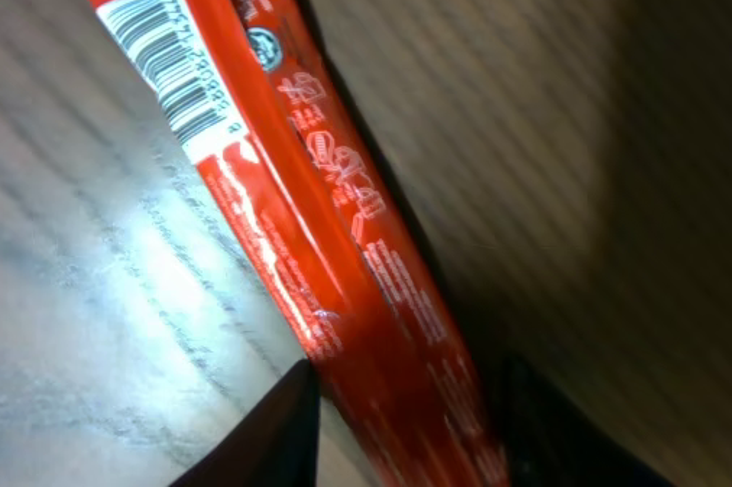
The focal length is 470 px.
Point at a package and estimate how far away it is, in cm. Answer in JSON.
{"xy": [204, 23], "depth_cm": 7.9}
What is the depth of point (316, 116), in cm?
8.4
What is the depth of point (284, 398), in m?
0.08
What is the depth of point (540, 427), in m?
0.07
